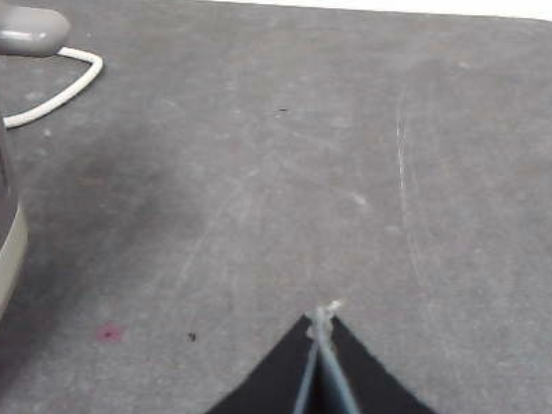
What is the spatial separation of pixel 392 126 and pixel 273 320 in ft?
0.778

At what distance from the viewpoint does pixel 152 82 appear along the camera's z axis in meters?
0.533

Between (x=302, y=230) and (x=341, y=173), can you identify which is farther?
(x=341, y=173)

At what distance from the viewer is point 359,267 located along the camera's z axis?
339 mm

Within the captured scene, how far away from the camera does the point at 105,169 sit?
0.412 meters

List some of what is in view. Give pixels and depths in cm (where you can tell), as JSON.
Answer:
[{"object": "white cord", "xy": [79, 87]}, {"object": "lever", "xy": [21, 31], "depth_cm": 23.3}]

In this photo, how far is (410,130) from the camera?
1.585 ft

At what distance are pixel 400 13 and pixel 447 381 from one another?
1.864 feet

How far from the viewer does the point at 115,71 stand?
545 millimetres

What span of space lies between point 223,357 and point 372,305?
0.267 ft

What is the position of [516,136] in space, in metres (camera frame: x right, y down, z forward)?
(0.191, -0.056, 0.483)

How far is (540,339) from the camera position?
0.298m

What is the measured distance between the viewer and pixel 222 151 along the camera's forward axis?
0.440 meters

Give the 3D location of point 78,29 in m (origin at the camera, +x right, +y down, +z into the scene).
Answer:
(-0.190, -0.172, 0.626)

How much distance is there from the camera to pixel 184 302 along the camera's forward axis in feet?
1.020

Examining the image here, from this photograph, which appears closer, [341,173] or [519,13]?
[341,173]

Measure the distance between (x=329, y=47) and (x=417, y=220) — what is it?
303mm

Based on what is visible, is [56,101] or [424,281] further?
[56,101]
